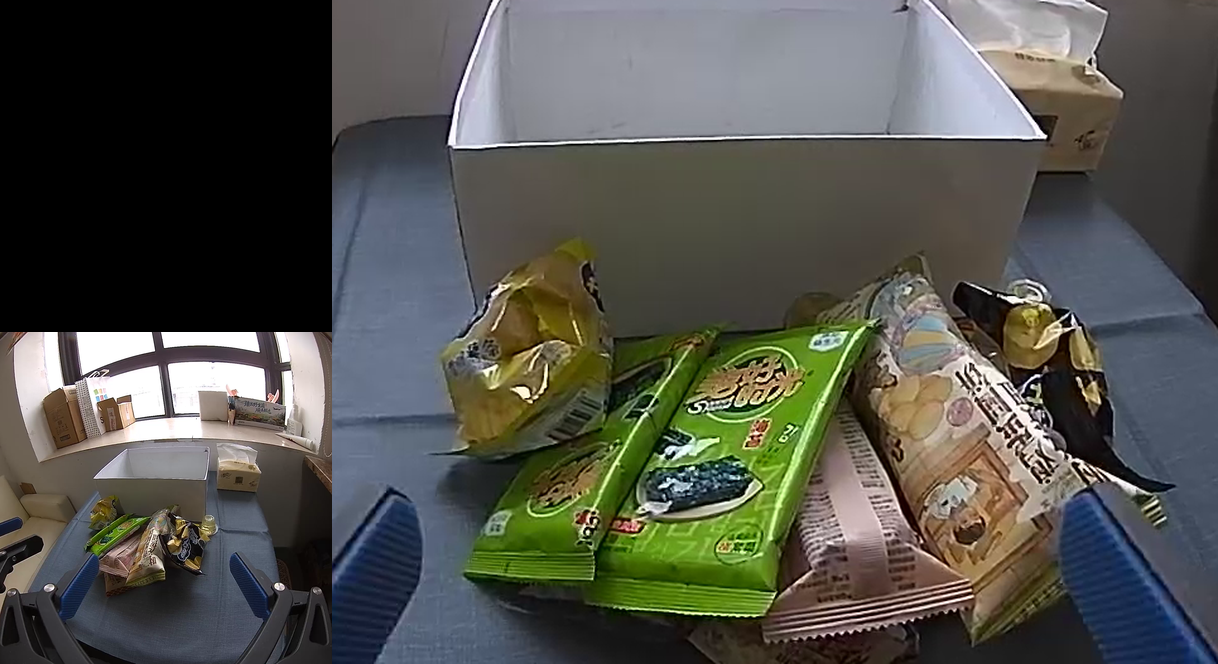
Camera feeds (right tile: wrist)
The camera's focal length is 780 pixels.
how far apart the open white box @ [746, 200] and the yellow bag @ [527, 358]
approximately 12.4 cm
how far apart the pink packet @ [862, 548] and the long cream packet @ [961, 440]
approximately 6.1 cm
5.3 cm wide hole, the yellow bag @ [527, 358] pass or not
nope
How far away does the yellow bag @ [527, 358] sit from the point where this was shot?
approximately 31.1 cm
